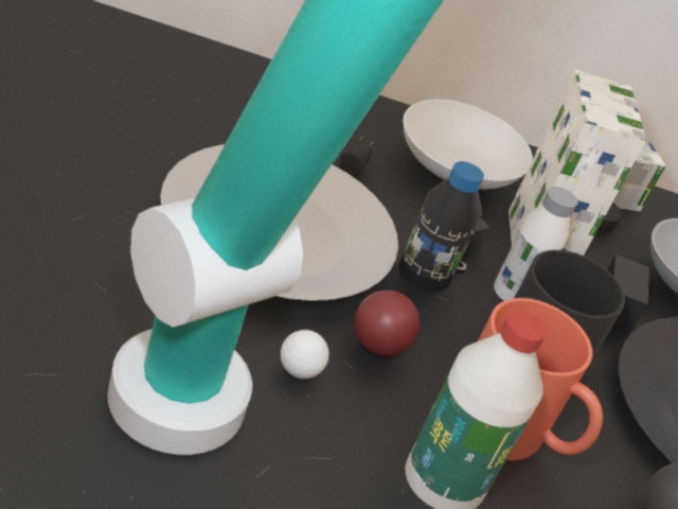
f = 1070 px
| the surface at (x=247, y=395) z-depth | 0.815 m |
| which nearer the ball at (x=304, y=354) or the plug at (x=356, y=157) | The ball |
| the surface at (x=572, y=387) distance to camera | 0.844 m |
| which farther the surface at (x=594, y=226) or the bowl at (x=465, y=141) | The bowl at (x=465, y=141) |
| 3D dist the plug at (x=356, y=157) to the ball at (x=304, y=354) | 0.323 m |
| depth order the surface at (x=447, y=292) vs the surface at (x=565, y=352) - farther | The surface at (x=447, y=292) |
